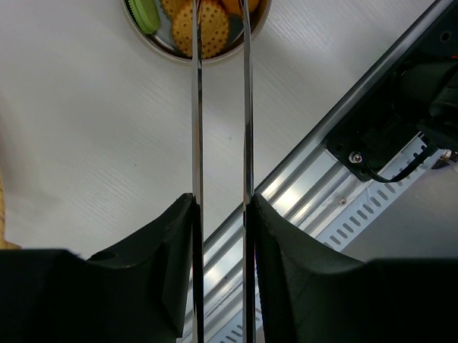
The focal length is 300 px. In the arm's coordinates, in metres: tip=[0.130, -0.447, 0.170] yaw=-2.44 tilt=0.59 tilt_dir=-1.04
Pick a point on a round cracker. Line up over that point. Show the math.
Round cracker: pixel (216, 28)
Spot straight below the gripper: (205, 136)
Error right in the image ~ 0.010 m
Error up in the image ~ 0.097 m
Image right, in the arm's axes = (cos(yaw), sin(yaw)) = (cos(-2.44), sin(-2.44)) = (-0.764, -0.645)
Image up, in the arm's axes = (-sin(yaw), cos(yaw)) = (0.645, -0.764)
Move = error right * image right + error up * image up = 0.010 * (-0.764, -0.645) + 0.097 * (0.645, -0.764) = (0.055, -0.081) m
New position = tip + move = (0.130, -0.447) + (0.055, -0.081) = (0.185, -0.528) m
Length of the move = sqrt(0.055**2 + (-0.081)**2) = 0.098 m
Lined up before moving (within 0.02 m)? 0.098 >= 0.02, so no
